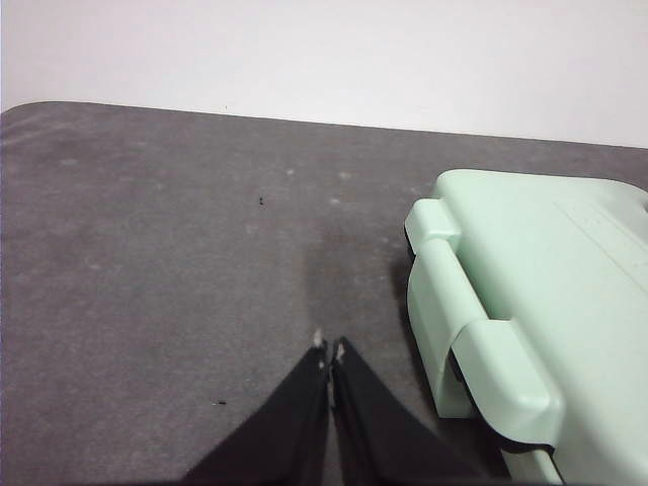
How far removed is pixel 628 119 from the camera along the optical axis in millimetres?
732

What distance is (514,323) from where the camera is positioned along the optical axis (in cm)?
21.1

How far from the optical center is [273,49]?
652 mm

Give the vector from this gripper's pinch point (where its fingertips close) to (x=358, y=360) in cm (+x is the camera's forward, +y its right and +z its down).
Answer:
(-2.1, 0.5, -0.3)

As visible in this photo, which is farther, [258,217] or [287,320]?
[258,217]

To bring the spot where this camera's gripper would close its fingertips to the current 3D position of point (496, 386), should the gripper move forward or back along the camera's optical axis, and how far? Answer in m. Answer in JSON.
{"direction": "forward", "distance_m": 0.062}

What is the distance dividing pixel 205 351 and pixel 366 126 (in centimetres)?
51.5

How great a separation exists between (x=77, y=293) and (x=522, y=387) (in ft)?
0.954

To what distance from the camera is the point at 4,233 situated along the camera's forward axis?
0.376 metres

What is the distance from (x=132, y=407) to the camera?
0.251 m

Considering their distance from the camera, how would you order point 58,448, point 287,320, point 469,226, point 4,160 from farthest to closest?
1. point 4,160
2. point 287,320
3. point 469,226
4. point 58,448

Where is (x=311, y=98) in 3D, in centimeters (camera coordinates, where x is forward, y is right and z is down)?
(69.2, -3.0, -21.8)

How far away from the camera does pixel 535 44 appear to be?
0.666 meters

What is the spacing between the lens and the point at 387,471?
2.63 inches

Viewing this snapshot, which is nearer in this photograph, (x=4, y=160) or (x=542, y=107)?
(x=4, y=160)

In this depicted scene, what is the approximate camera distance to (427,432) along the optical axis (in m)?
0.077

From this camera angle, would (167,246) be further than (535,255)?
Yes

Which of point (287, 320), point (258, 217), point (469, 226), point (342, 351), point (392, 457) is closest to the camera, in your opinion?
point (392, 457)

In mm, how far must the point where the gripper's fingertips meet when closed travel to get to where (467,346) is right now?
107

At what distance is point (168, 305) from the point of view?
1.054 ft

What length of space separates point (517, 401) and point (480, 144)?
22.49 inches

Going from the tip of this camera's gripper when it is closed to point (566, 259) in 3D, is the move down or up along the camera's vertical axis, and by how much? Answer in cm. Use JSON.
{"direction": "up", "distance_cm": 2.1}

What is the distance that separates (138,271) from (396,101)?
0.491 m

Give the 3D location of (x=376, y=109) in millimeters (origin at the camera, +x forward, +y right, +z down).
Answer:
(707, 68, -205)

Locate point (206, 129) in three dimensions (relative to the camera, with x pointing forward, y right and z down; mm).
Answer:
(632, -172, -157)

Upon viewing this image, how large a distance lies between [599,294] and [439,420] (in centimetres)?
11.0

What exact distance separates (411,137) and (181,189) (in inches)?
14.42
